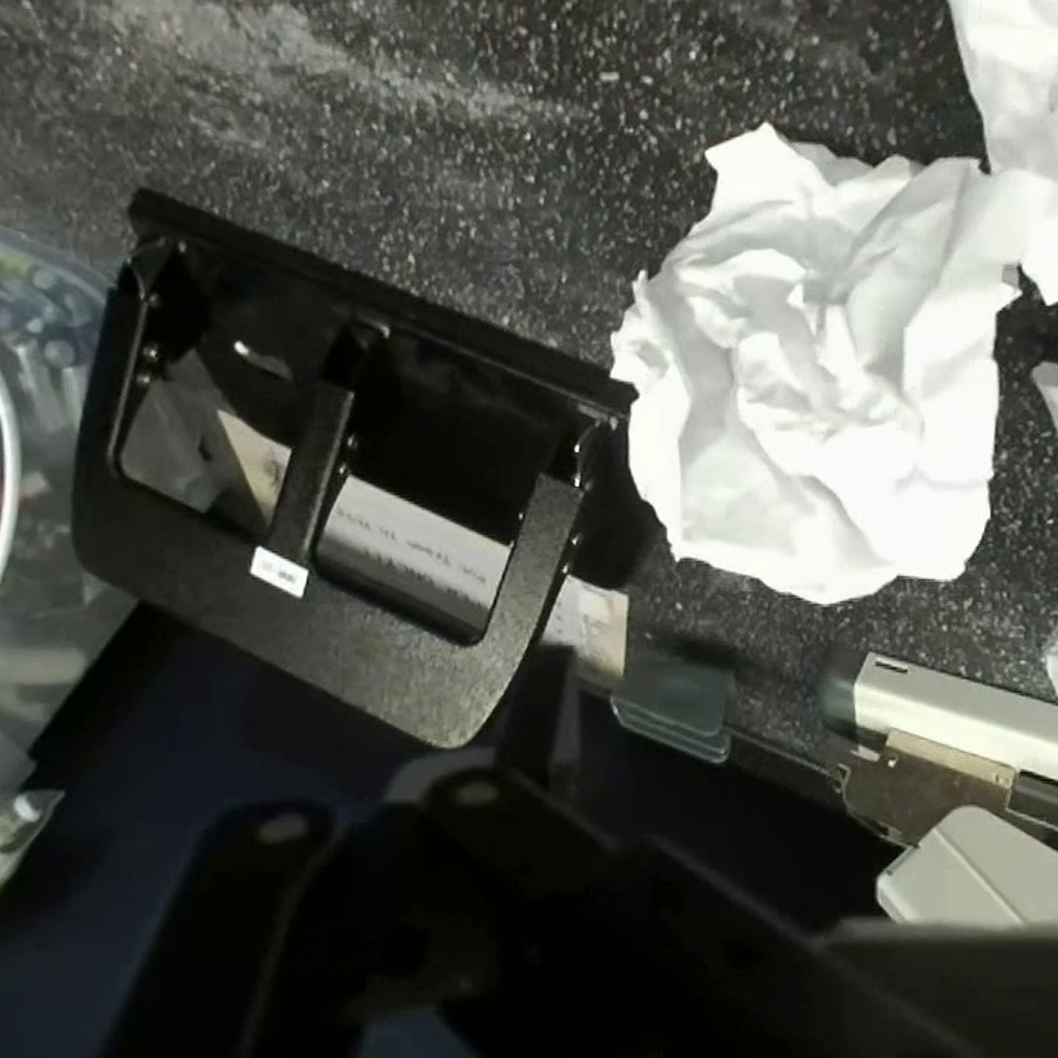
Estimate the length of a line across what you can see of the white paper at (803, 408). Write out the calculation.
Real span ≈ 12.3 cm
Opposite edges: (772, 585), (848, 160)
Span in the image = √((848 − 772)² + (585 − 160)²) = 432 px
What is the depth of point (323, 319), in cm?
47.3
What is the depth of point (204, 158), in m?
0.45
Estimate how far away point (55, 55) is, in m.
0.44
